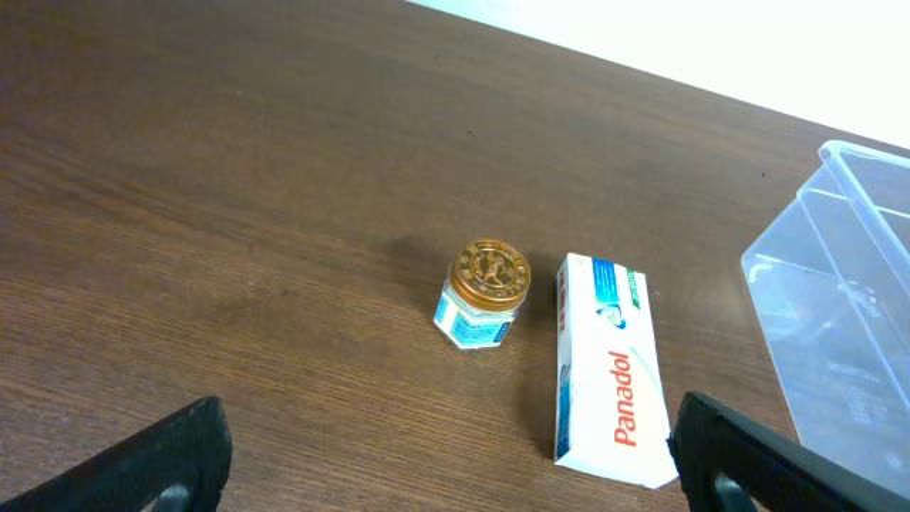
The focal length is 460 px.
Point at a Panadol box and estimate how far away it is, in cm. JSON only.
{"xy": [610, 373], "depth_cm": 22.8}
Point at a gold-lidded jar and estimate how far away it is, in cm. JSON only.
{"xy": [484, 292], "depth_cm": 21.7}
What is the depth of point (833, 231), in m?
0.267
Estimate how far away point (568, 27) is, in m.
0.547
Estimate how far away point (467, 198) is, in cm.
33.7
